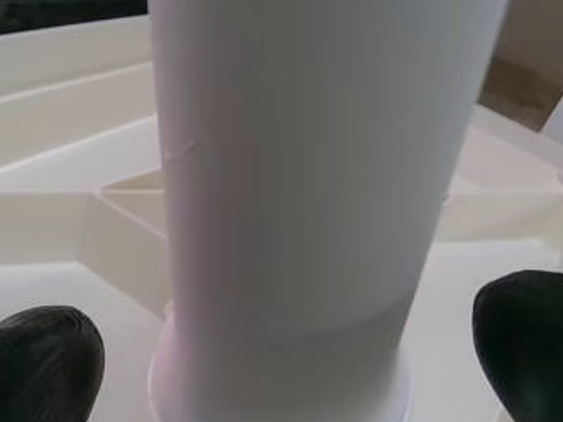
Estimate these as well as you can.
[request] Estimate the camera's range to the spot at pixel <413, 190>. (in m)
[reply] Maybe 0.068 metres.
[request] Which one's nearer, the spot at pixel <279, 404> or the spot at pixel <74, 267>?
[reply] That's the spot at pixel <279, 404>.
[request] Which of these two is further from the camera: the spot at pixel <174, 417>, the spot at pixel <321, 251>?
[reply] The spot at pixel <174, 417> is more distant.
[request] Need depth of the spot at pixel <211, 159> from the camera. (in m)
[reply] That's 0.065 metres.
